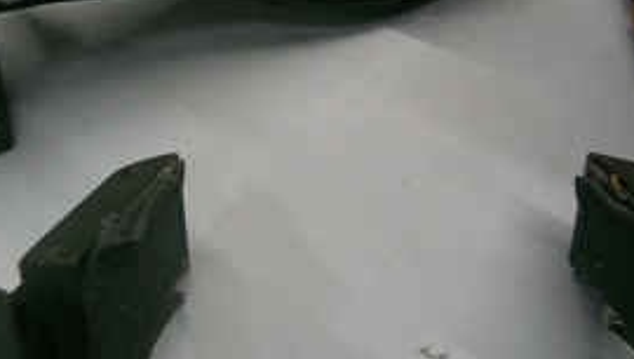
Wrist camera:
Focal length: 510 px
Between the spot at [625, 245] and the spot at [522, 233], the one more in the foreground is the spot at [625, 245].
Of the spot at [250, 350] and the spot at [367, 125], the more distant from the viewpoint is the spot at [367, 125].
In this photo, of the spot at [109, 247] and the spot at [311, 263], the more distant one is the spot at [311, 263].
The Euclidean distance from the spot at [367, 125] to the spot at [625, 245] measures six centimetres.
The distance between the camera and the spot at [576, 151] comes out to eleven centimetres.
